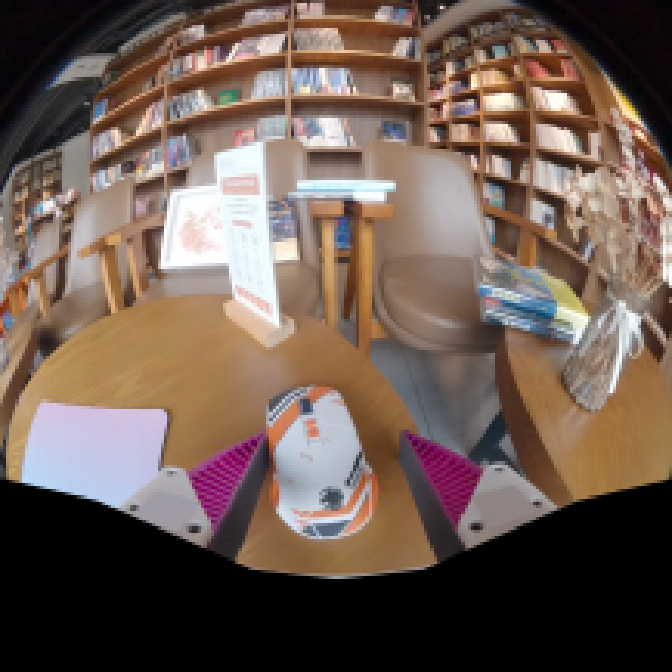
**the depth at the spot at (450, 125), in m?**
It's roughly 2.244 m from the lens.

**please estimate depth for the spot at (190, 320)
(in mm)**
Roughly 337 mm from the viewpoint.

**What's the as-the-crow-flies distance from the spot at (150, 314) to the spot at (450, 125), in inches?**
Roughly 138.9 in in a straight line.

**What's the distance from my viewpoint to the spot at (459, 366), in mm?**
Roughly 1118 mm.

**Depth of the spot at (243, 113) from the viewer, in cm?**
It's roughly 127.2 cm from the lens.

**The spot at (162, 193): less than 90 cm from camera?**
Nope

